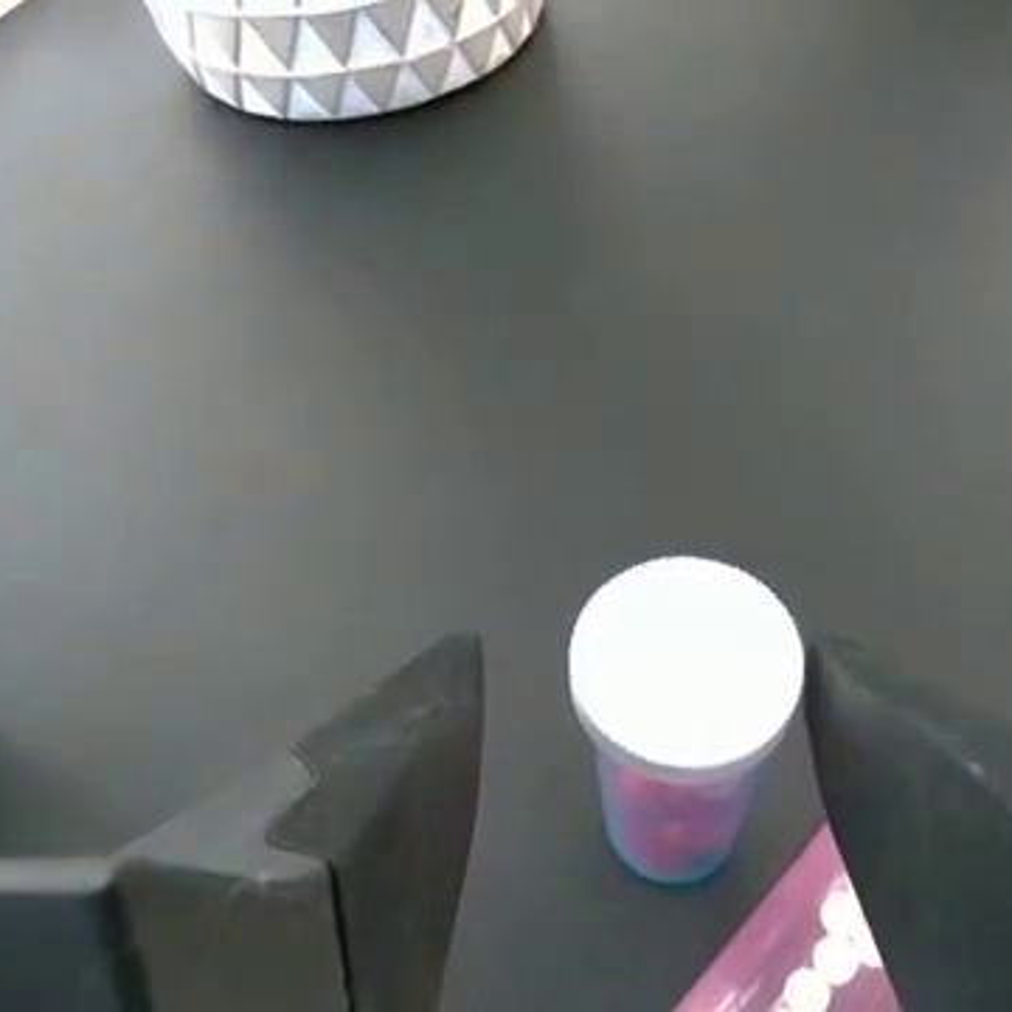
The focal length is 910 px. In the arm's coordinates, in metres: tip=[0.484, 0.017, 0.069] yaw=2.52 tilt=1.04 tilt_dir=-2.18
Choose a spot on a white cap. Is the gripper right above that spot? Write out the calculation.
White cap: pixel (690, 687)
Spot straight below the gripper: (648, 673)
Error right in the image ≈ 0.004 m
Error up in the image ≈ -0.006 m
Image right, in the arm's axes = (cos(yaw), sin(yaw)) = (cos(2.52), sin(2.52)) = (-0.813, 0.582)
Image up, in the arm's axes = (-sin(yaw), cos(yaw)) = (-0.582, -0.813)
Move = error right * image right + error up * image up = 0.004 * (-0.813, 0.582) + (-0.006) * (-0.582, -0.813) = (0.000, 0.007) m
Goal = tip + move = (0.484, 0.017) + (0.000, 0.007) = (0.484, 0.024) m
Distance to move = sqrt(0.000^2 + 0.007^2) = 0.007 m
Lined up (within 0.02 m)? 0.007 < 0.02, so yes
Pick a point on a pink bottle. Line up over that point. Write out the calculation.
Pink bottle: pixel (788, 951)
Spot straight below the gripper: (648, 673)
Error right in the image ≈ 0.023 m
Error up in the image ≈ -0.018 m
Image right, in the arm's axes = (cos(yaw), sin(yaw)) = (cos(2.52), sin(2.52)) = (-0.813, 0.582)
Image up, in the arm's axes = (-sin(yaw), cos(yaw)) = (-0.582, -0.813)
Move = error right * image right + error up * image up = 0.023 * (-0.813, 0.582) + (-0.018) * (-0.582, -0.813) = (-0.008, 0.028) m
Goal = tip + move = (0.484, 0.017) + (-0.008, 0.028) = (0.476, 0.045) m
Distance to move = sqrt((-0.008)^2 + 0.028^2) = 0.029 m
Lined up before the move (within 0.02 m)? 0.029 >= 0.02, so no
